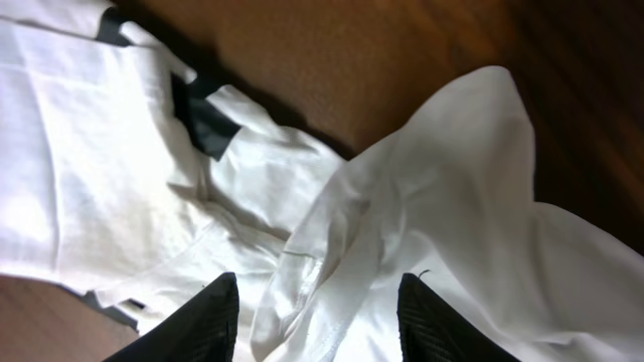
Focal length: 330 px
[request] Depth-wise, which is further back, the point at (170, 320) or the point at (201, 220)?
[reply] The point at (201, 220).
[request] The point at (170, 320) is how far from the point at (116, 87)?
[reply] Around 12.6 cm.
[request] What is the distance between the camera and the point at (208, 268)?
[reply] Around 15.4 cm.
[request] is the point at (32, 137) closer than 10 cm to the camera
Answer yes or no.
[reply] No.
